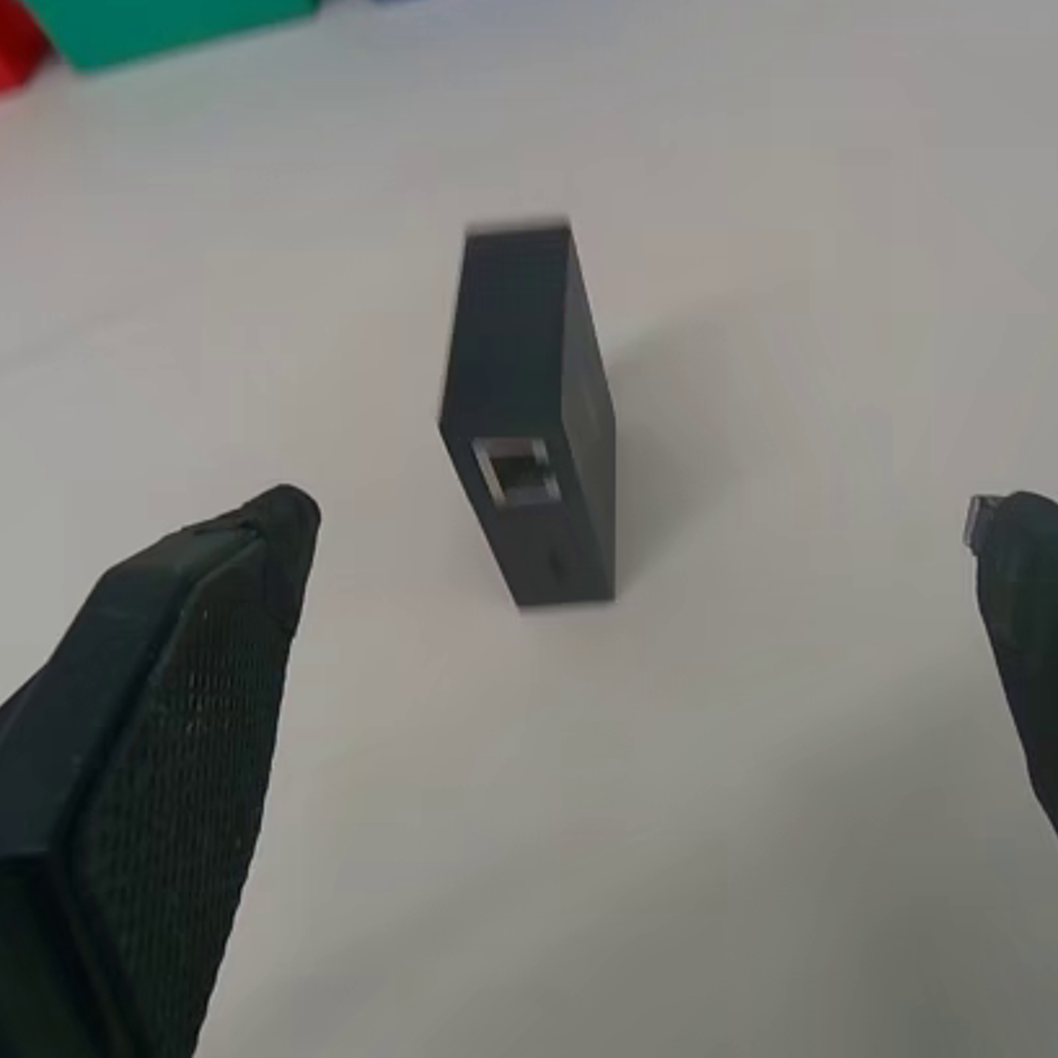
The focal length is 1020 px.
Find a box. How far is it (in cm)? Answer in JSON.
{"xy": [534, 425], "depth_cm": 15.0}
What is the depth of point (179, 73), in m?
0.381
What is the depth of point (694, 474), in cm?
19.7
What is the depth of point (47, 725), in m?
0.062
